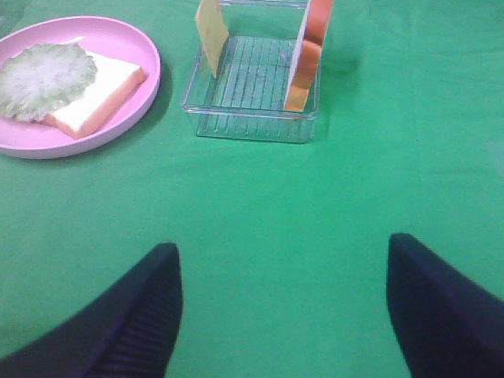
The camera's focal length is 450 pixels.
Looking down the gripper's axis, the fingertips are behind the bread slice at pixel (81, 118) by 34 centimeters.
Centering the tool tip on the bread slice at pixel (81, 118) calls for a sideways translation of 19 centimeters left.
